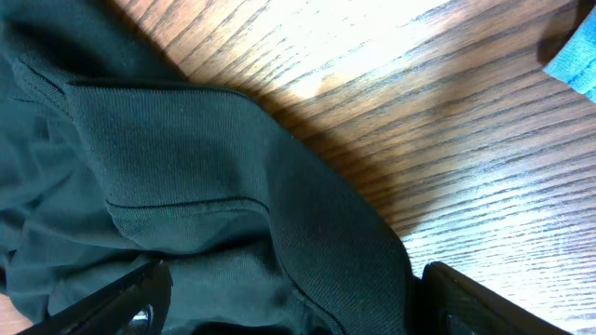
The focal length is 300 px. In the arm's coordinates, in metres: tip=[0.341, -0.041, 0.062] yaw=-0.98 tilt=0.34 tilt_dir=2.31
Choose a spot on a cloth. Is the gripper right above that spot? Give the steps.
Cloth: at (572, 66)
Spot straight below the gripper: (342, 174)
Error right in the picture ≈ 0.074 m
Error up in the picture ≈ 0.059 m
Picture right, in the arm's axes = (cos(yaw), sin(yaw)) = (cos(-0.98), sin(-0.98)) = (0.557, -0.830)
Picture up, in the arm's axes = (-sin(yaw), cos(yaw)) = (0.830, 0.557)
Move = error right · picture right + error up · picture up = 0.074 · (0.557, -0.830) + 0.059 · (0.830, 0.557) = (0.090, -0.029) m
New position = tip + move = (0.341, -0.041) + (0.090, -0.029) = (0.431, -0.070) m
Length of the move = √(0.090² + (-0.029)²) = 0.095 m
Lined up (within 0.02 m)? 0.095 ≥ 0.02, so no
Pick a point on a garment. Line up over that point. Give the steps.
Garment: at (155, 172)
Spot straight below the gripper: (342, 174)
Error right in the picture ≈ -0.084 m
Error up in the picture ≈ 0.004 m
Picture right, in the arm's axes = (cos(yaw), sin(yaw)) = (cos(-0.98), sin(-0.98)) = (0.557, -0.830)
Picture up, in the arm's axes = (-sin(yaw), cos(yaw)) = (0.830, 0.557)
Move = error right · picture right + error up · picture up = -0.084 · (0.557, -0.830) + 0.004 · (0.830, 0.557) = (-0.043, 0.072) m
New position = tip + move = (0.341, -0.041) + (-0.043, 0.072) = (0.298, 0.031) m
Length of the move = √((-0.043)² + 0.072²) = 0.084 m
Already lined up (within 0.02 m)? 0.084 ≥ 0.02, so no
